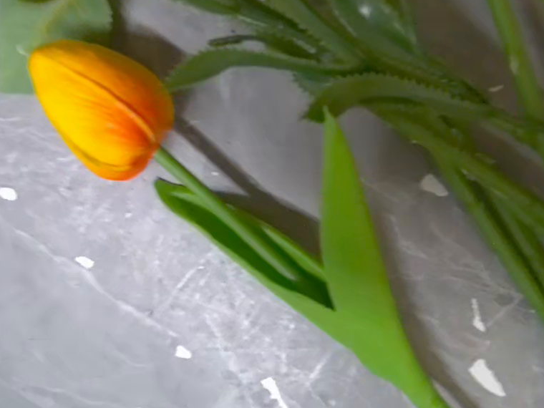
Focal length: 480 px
What depth does the camera see the small yellow tulip at? No need to be exact. Answer: 14 centimeters
From this photo, how wide is the small yellow tulip? No need to be exact. Answer: 4 centimeters
